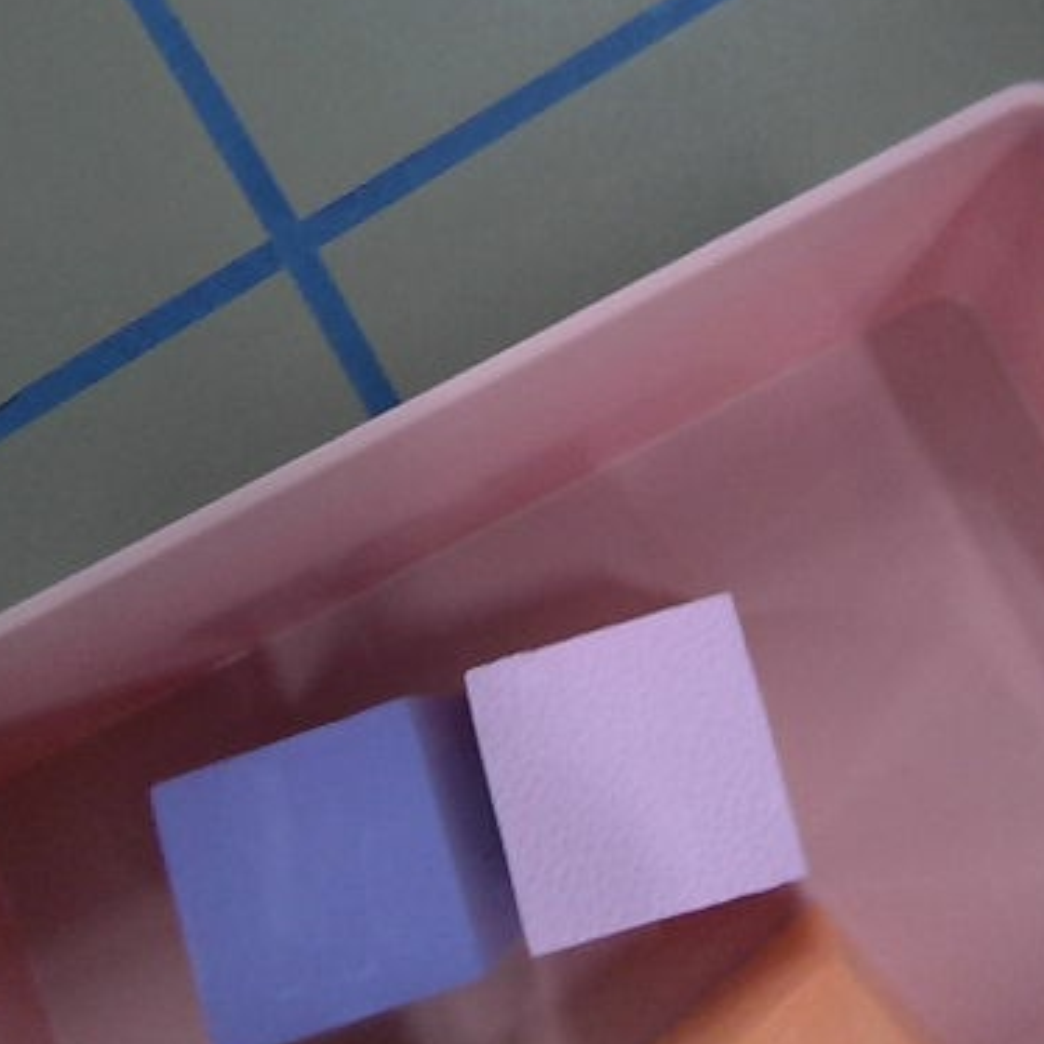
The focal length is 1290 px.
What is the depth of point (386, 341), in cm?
36.7
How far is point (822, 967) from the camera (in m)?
0.271
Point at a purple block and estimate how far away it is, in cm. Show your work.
Pixel: (623, 738)
Opposite edges: (590, 635), (670, 913)
Apparent span = sqrt((670 - 590)^2 + (913 - 635)^2) = 289 px
Physical span: about 6.1 cm
Distance from the camera = focal length * physical span / apparent span = 1290 * 6.1 / 289 = 27.2 cm
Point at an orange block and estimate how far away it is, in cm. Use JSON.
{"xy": [796, 1039], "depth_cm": 26.7}
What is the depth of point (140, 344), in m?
0.372
